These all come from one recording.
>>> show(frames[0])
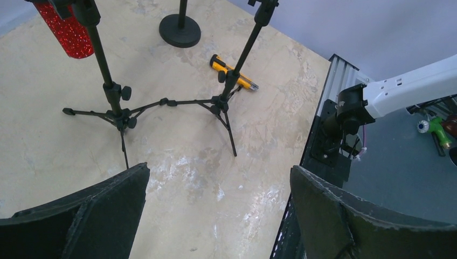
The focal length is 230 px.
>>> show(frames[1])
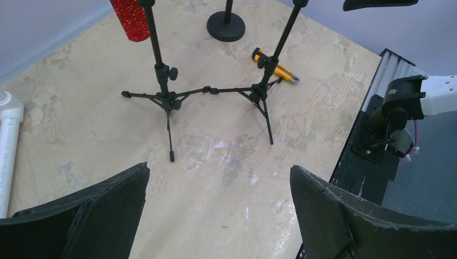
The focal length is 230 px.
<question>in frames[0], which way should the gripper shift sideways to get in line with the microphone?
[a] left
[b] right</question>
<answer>[a]</answer>
